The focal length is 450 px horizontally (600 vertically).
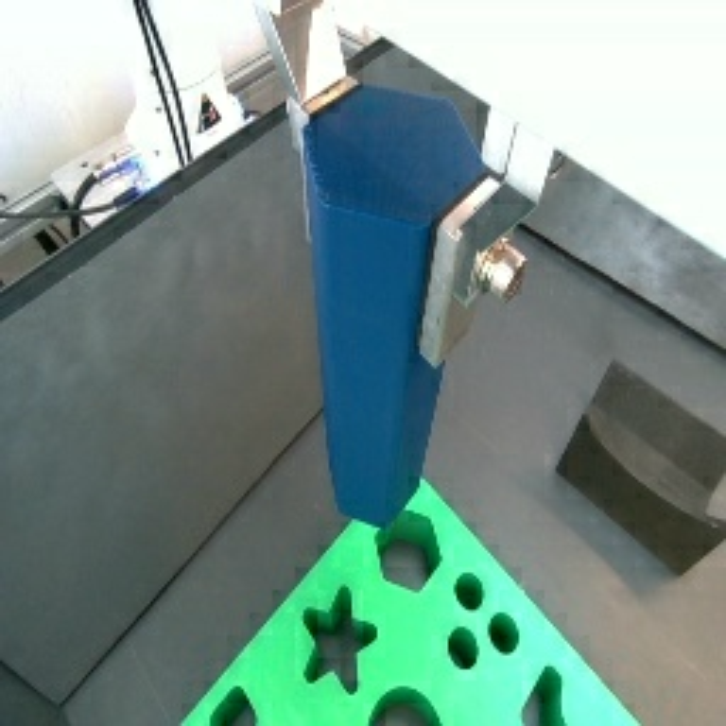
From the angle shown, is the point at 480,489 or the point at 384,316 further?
the point at 480,489

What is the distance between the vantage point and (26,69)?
2.397ft

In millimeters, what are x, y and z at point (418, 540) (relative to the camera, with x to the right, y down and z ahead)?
(57, 116, 394)

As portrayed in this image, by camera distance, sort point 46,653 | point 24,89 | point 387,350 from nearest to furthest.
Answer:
point 387,350 < point 46,653 < point 24,89

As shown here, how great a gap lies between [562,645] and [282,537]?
0.786 ft

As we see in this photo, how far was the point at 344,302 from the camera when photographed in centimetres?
13.2

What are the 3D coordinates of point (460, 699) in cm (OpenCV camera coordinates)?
(7.3, 17.1, 30.2)

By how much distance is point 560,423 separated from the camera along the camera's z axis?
462 mm

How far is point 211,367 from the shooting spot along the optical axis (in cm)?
41.1

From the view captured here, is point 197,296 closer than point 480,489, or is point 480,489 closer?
point 197,296

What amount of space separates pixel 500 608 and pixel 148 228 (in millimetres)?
369

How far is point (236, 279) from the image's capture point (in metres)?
0.424

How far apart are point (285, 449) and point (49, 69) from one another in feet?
2.296

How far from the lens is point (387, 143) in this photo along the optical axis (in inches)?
4.85

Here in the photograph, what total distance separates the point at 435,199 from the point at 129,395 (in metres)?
0.341

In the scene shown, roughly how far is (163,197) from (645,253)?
53.9cm

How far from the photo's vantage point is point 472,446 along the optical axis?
453 millimetres

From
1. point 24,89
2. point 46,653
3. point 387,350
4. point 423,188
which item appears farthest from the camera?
point 24,89

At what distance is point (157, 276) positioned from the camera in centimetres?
38.6

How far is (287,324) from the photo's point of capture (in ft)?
1.487

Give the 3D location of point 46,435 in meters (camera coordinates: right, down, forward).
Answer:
(-0.238, 0.040, 0.341)

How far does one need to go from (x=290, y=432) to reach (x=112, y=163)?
398mm

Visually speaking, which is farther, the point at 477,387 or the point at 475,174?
the point at 477,387
